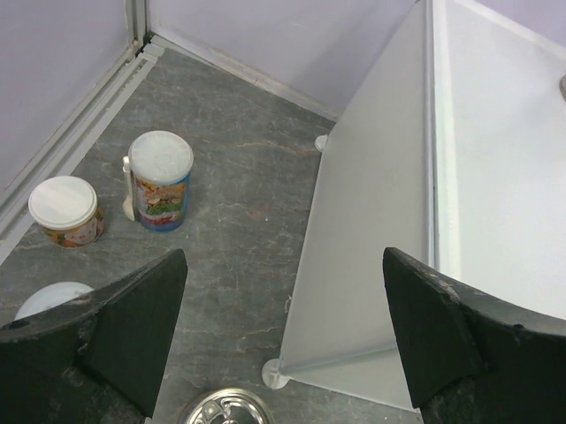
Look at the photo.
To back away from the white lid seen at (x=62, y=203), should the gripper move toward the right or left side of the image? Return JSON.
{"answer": "right"}
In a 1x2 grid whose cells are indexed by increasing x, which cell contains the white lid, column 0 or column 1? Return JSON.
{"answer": "column 0"}
